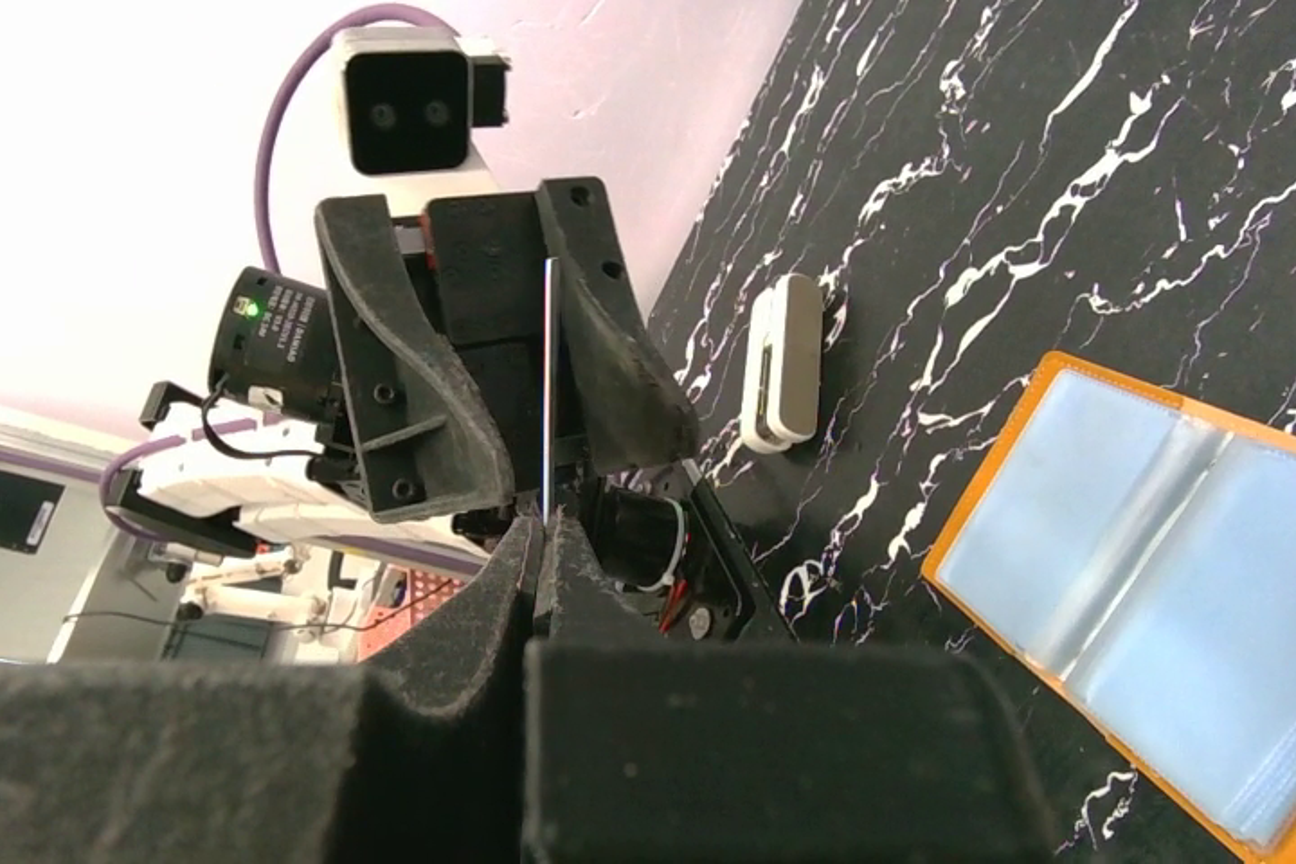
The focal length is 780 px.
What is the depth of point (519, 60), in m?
0.65
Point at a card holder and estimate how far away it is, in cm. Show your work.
Location: (1142, 548)
Opposite edges: (1111, 739), (1291, 438)
Size in pixels = √((1291 − 1111)² + (739 − 438)²) = 351 px
True size ≈ 10.1 cm
Distance from the camera = focal length × true size / size in pixels = 780 × 10.1 / 351 = 22.4 cm
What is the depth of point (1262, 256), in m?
0.24
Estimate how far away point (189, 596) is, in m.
1.05
